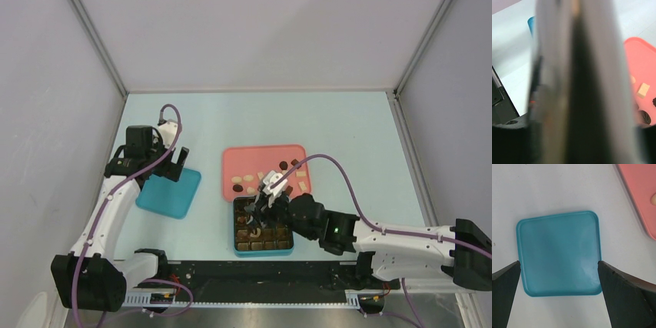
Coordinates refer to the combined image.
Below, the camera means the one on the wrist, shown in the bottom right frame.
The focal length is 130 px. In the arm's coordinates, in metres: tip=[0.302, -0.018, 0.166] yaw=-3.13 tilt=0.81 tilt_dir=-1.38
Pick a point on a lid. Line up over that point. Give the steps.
Lid: pixel (552, 239)
Where the gripper would land: (571, 248)
Error right in the picture: about -0.044 m
Error up in the picture: about 0.022 m
Picture right, in the arm's axes = (cos(yaw), sin(yaw)) = (cos(-3.13), sin(-3.13)) = (-1.000, -0.012)
Picture up, in the arm's axes = (-sin(yaw), cos(yaw)) = (0.012, -1.000)
Move = error right * picture right + error up * picture up = -0.044 * (-1.000, -0.012) + 0.022 * (0.012, -1.000) = (0.044, -0.021) m
Target = tip + move = (0.302, -0.018) + (0.044, -0.021) = (0.346, -0.039) m
Length of the move = sqrt(0.044^2 + (-0.021)^2) = 0.049 m
Already lined up (within 0.02 m)? 0.049 >= 0.02, so no
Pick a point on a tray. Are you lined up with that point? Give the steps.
Tray: pixel (641, 195)
Where the gripper would land: (571, 248)
Error right in the picture: about 0.138 m
Error up in the picture: about 0.109 m
Picture right, in the arm's axes = (cos(yaw), sin(yaw)) = (cos(-3.13), sin(-3.13)) = (-1.000, -0.012)
Picture up, in the arm's axes = (-sin(yaw), cos(yaw)) = (0.012, -1.000)
Move = error right * picture right + error up * picture up = 0.138 * (-1.000, -0.012) + 0.109 * (0.012, -1.000) = (-0.137, -0.111) m
Target = tip + move = (0.302, -0.018) + (-0.137, -0.111) = (0.165, -0.129) m
Length of the move = sqrt((-0.137)^2 + (-0.111)^2) = 0.176 m
Lined up (within 0.02 m)? 0.176 >= 0.02, so no
